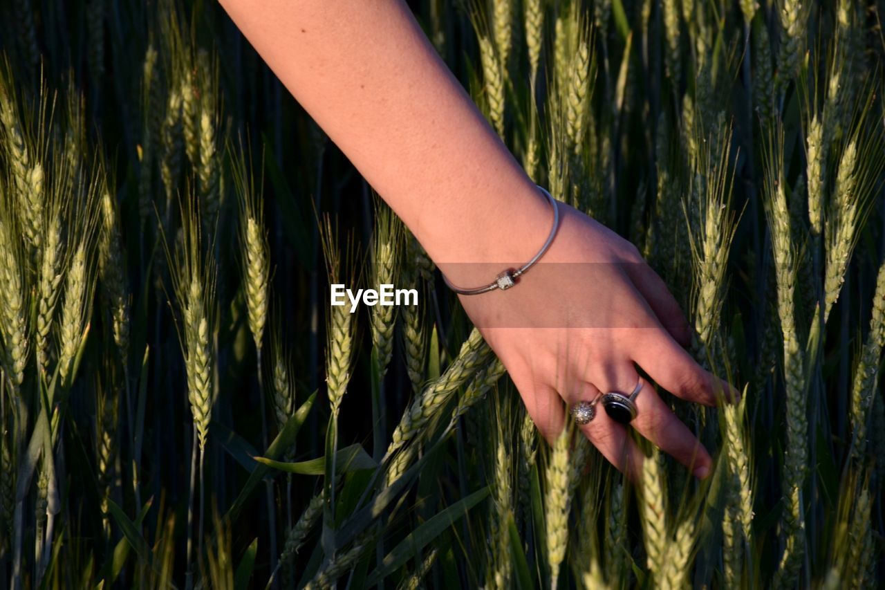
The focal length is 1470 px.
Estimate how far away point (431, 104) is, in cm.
68.0
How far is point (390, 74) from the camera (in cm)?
67.4
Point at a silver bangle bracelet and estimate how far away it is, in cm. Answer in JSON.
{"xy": [521, 270], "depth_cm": 70.4}
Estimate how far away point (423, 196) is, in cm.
69.2
